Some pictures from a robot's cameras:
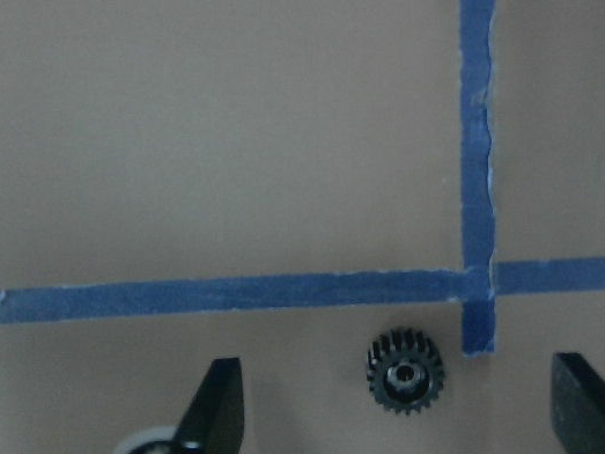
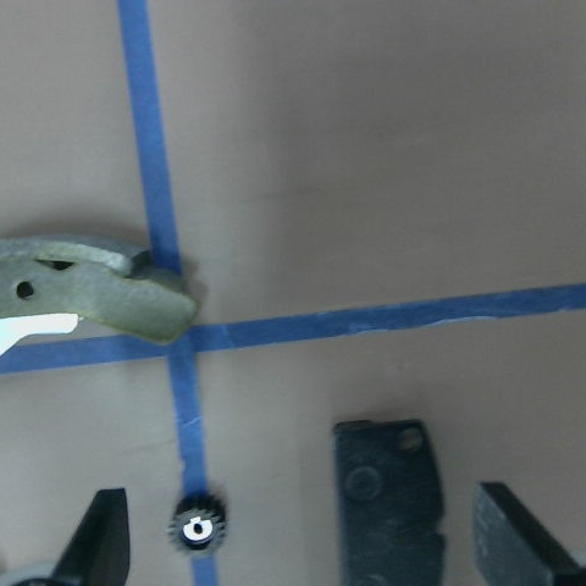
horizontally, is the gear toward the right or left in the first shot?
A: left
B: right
B
